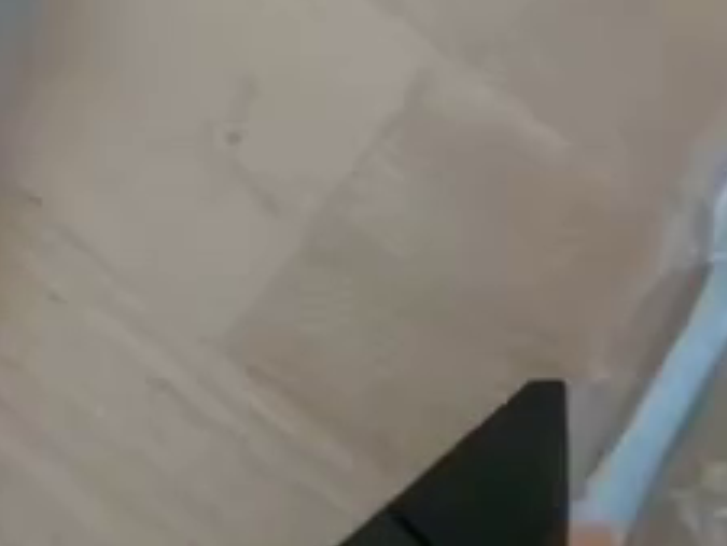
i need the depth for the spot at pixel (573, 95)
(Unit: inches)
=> Approximately 5.1 inches.
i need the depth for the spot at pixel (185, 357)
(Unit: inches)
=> Approximately 5.3 inches.
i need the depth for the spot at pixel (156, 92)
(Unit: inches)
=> Approximately 5.3 inches.
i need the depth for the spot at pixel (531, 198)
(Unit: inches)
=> Approximately 5.1 inches.
